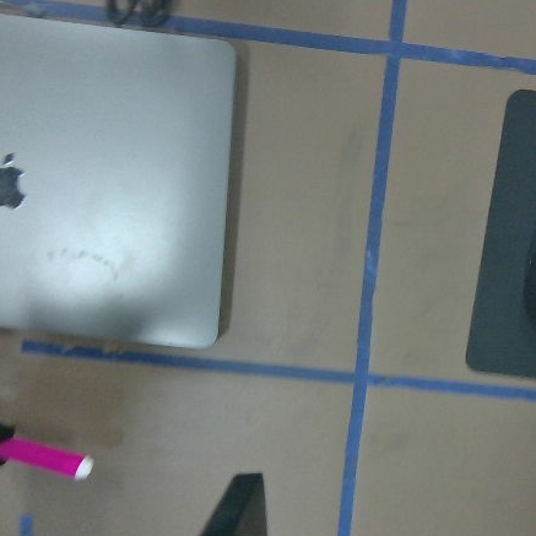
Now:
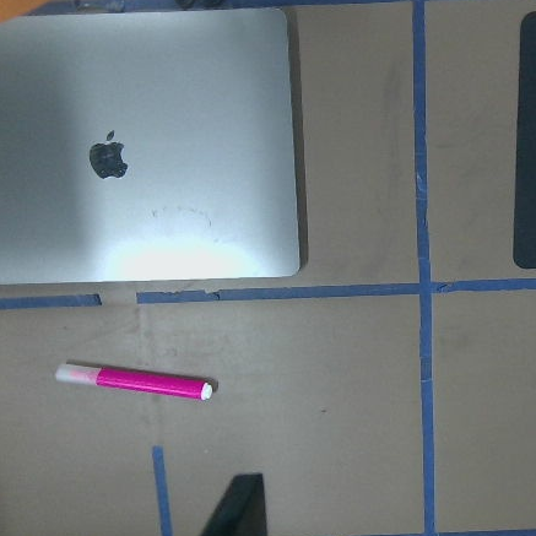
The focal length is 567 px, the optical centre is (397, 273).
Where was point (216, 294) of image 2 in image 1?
[115, 356]
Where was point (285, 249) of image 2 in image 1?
[201, 316]
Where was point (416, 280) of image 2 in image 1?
[352, 368]
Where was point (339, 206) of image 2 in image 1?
[272, 275]
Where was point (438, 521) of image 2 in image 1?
out of view
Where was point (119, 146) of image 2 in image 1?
[17, 172]
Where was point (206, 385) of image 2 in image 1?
[88, 459]
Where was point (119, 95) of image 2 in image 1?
[26, 112]
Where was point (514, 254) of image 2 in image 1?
[467, 354]
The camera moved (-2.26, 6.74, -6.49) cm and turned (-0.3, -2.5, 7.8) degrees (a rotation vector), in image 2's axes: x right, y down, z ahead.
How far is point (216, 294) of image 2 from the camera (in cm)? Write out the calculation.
Same point in image 1: (115, 356)
Lens distortion: small
Without the rotation = (115, 356) rotated by (0.3, 2.5, -7.8) degrees = (159, 386)
Shift in y = 386 - 294 = 92 px
Pixels from centre = 386 - 273 = 113 px
Depth = (focal length * move down - pixels from centre * move ahead) / shift = (567 * 6.74 - 113 * (-6.49)) / 92 = (3821.58 - (-733.37)) / 92 = 4554.95 / 92 = 49.5 cm
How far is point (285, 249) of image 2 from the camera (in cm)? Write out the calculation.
Same point in image 1: (201, 316)
Lens distortion: small
Without the rotation = (201, 316) rotated by (0.3, 2.5, -7.8) degrees = (236, 337)
Shift in y = 337 - 249 = 88 px
Pixels from centre = 337 - 273 = 64 px
Depth = (focal length * move down - pixels from centre * move ahead) / shift = (567 * 6.74 - 64 * (-6.49)) / 88 = (3821.58 - (-415.36)) / 88 = 4236.94 / 88 = 48.1 cm
